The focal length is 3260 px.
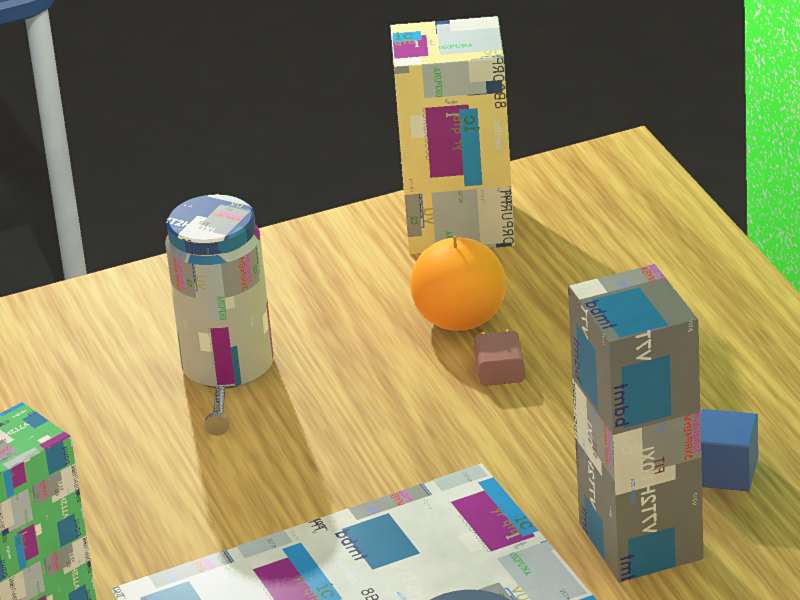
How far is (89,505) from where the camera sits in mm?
2427

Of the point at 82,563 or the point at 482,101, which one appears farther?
the point at 482,101

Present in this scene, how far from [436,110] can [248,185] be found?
1.72 metres

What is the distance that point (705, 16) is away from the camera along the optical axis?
4605 mm

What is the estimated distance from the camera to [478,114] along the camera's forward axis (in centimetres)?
260.8

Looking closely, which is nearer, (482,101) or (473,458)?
(473,458)

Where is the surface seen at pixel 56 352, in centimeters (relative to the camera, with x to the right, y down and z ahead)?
(-27.3, 4.2, 259.8)

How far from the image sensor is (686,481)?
89.77 inches

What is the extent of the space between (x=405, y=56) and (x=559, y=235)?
0.21 meters

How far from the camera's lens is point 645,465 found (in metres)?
2.26

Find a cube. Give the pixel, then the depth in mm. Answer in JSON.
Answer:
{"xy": [728, 449], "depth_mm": 2367}

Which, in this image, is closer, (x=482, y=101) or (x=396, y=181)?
(x=482, y=101)

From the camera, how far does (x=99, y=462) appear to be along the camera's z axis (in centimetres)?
247.1

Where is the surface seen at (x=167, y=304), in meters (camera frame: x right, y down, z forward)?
(-0.188, 0.004, 2.644)

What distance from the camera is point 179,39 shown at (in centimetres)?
465.5

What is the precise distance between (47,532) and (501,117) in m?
0.59

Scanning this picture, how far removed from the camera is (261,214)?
4251 mm

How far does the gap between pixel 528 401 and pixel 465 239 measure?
0.15m
